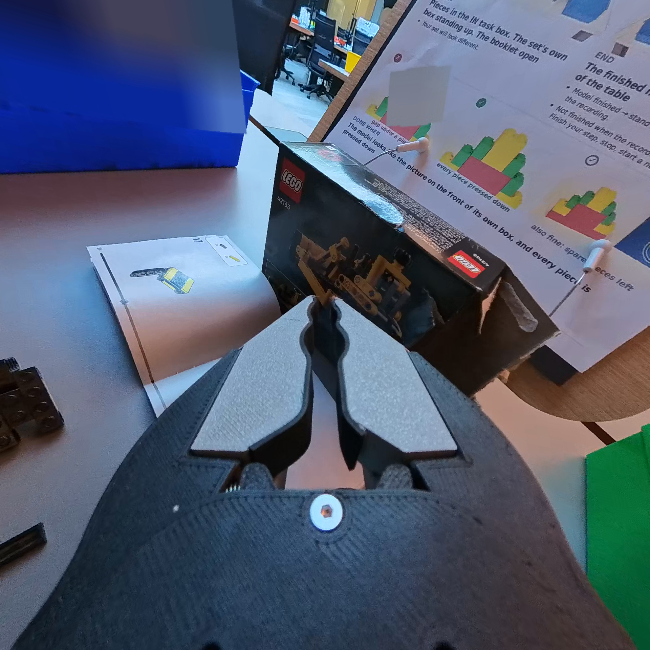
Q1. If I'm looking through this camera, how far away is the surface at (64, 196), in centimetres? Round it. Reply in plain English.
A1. In this image, the depth of the surface at (64, 196) is roughly 24 cm.

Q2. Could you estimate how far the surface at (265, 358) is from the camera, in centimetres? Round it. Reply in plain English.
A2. From where the picture was taken, the surface at (265, 358) is about 9 cm away.

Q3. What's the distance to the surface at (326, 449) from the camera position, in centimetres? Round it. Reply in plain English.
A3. The distance from the camera to the surface at (326, 449) is 18 cm.

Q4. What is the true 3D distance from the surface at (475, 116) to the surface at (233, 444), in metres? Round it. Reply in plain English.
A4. Between the surface at (475, 116) and the surface at (233, 444), the distance is 0.27 m.

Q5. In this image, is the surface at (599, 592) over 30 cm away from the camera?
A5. No.

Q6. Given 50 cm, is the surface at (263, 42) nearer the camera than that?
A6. No.

